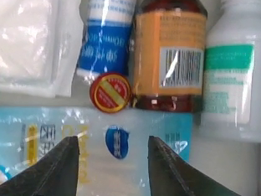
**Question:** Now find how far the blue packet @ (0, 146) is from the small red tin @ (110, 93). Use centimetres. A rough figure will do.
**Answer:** 8 cm

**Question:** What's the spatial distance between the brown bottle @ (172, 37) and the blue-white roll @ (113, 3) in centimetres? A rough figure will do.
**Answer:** 4 cm

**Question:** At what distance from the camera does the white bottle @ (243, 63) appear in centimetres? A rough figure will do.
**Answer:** 19 cm

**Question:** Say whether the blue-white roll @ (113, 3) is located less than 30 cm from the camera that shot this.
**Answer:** yep

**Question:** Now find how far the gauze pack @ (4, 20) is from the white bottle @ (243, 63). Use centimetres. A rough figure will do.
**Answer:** 16 cm

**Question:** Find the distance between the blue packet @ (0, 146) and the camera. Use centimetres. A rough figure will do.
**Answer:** 22 cm

